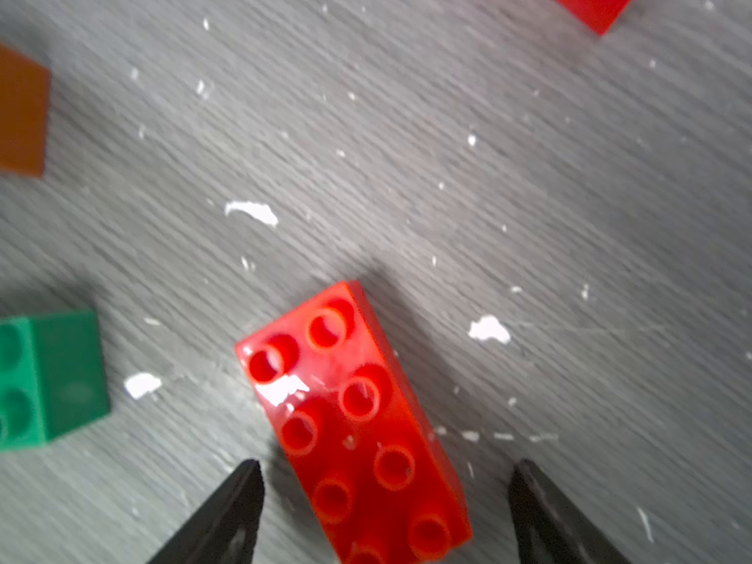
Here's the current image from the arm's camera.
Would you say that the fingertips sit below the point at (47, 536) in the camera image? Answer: no
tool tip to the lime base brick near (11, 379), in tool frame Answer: 9.7 cm left, then 2.7 cm up, then 0.4 cm forward
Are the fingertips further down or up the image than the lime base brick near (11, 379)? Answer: down
